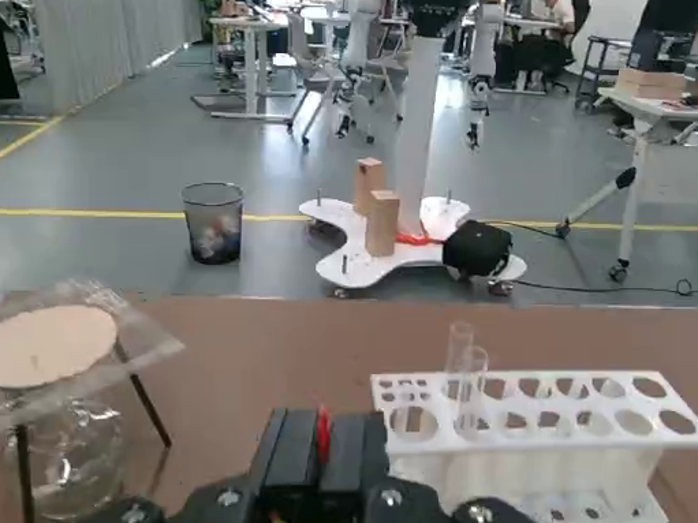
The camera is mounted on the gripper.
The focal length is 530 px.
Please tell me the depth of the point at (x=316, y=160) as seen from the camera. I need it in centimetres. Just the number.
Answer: 355.0
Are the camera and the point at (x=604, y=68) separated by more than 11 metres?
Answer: no
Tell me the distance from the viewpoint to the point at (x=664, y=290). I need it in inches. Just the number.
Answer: 88.2
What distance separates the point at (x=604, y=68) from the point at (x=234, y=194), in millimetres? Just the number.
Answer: 5299
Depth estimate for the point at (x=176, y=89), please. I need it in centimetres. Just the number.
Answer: 523.9
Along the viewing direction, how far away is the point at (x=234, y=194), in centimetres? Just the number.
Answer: 224.4
